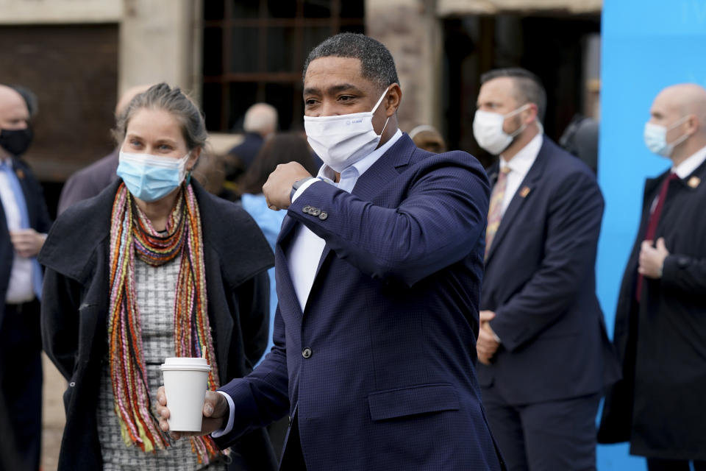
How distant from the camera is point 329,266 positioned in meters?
5.71

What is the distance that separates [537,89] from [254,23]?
353 inches

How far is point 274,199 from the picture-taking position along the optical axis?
5723mm

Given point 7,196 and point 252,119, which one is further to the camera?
point 252,119

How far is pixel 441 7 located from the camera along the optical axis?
19031mm

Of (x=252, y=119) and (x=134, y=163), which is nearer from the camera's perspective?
(x=134, y=163)

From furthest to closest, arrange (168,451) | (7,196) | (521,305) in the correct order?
(7,196), (521,305), (168,451)

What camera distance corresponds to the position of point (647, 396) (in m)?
10.9

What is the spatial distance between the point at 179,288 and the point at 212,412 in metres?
1.82

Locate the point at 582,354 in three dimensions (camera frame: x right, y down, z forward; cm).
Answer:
(114, 59, 1080)

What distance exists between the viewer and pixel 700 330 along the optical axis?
10.5m

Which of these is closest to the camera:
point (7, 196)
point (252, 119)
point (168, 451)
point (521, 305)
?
point (168, 451)

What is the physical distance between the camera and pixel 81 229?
7.79 metres

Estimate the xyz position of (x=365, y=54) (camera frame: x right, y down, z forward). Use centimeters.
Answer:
(4, -49, 596)

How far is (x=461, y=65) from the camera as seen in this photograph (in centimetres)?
2269

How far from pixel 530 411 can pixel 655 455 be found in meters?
0.65

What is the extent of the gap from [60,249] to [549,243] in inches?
145

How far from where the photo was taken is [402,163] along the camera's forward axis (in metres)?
5.92

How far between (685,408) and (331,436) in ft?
17.2

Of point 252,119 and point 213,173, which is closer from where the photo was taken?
point 213,173

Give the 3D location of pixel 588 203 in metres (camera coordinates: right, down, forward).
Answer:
(1.18, -0.16, 10.87)

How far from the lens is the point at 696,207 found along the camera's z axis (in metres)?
10.7

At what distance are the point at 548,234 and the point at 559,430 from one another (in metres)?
0.98
